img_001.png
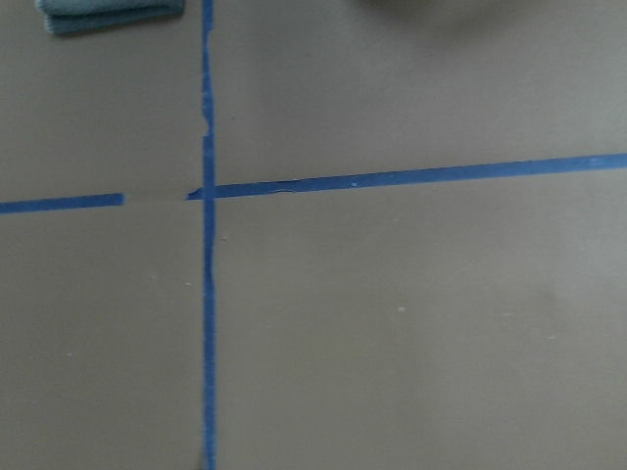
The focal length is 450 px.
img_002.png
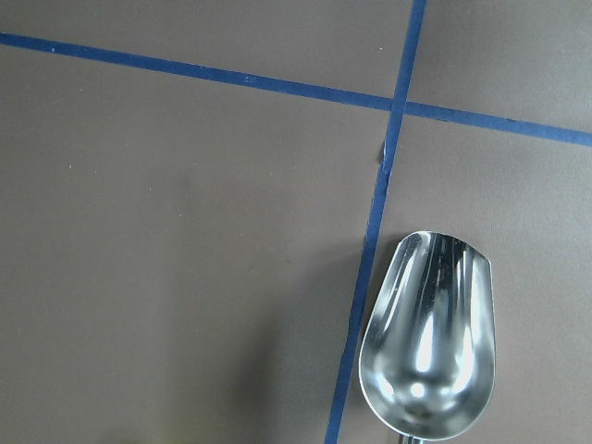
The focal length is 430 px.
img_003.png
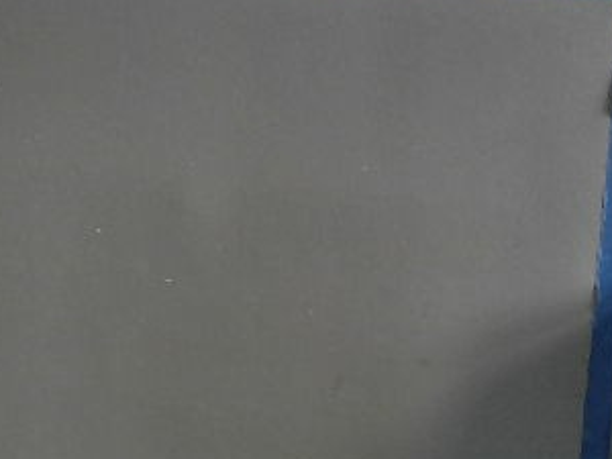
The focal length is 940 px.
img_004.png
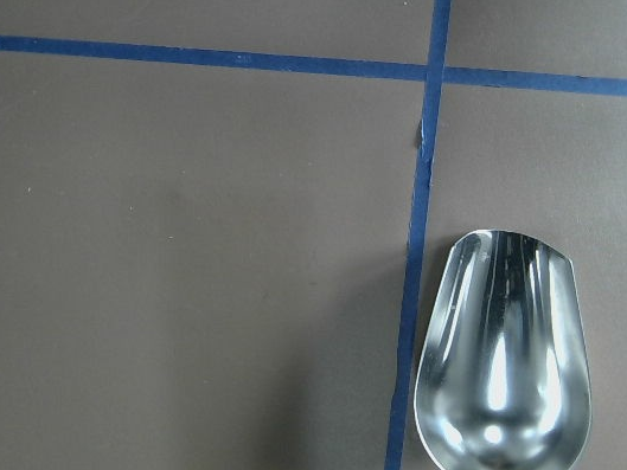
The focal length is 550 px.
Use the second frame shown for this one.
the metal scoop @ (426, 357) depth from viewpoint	32.7 centimeters
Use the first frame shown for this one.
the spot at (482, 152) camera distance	32.5 centimeters
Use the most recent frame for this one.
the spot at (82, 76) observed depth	35.7 centimeters
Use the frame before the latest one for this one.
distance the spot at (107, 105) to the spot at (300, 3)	8.1 centimeters
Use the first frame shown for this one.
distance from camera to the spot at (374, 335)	32.6 centimeters
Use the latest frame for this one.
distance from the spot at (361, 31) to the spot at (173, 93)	12.7 centimeters
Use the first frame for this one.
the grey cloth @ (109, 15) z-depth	37.6 centimeters
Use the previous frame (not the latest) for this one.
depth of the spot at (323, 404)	33.8 centimeters
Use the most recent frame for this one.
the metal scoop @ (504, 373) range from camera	32.8 centimeters
